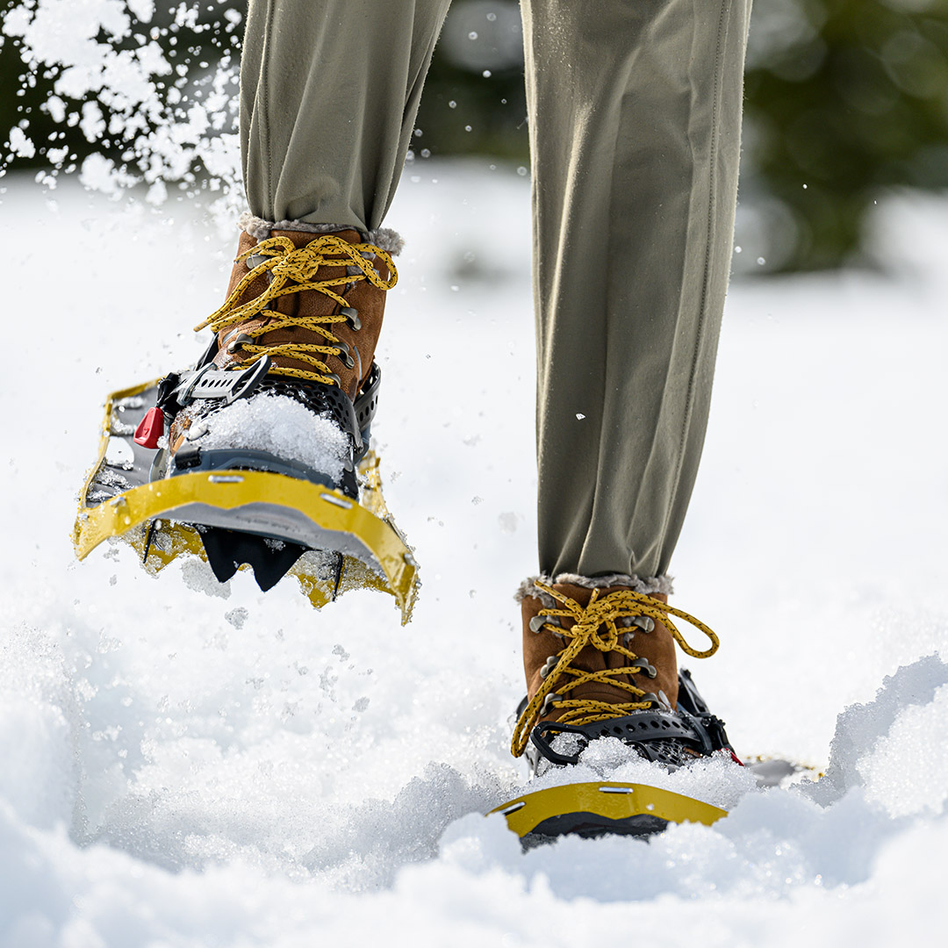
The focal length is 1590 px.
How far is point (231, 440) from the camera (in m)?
0.955
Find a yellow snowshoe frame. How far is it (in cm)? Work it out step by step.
Pixel: (240, 494)
Opposite edges: (84, 488), (409, 551)
Span in pixels = sqrt((409 - 84)^2 + (551 - 488)^2) = 331 px
Actual span ≈ 20.0 cm
Depth = focal length * actual span / span in pixels = 1590 * 20.0 / 331 = 96.1 cm
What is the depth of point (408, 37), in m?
1.014
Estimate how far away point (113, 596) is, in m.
1.299
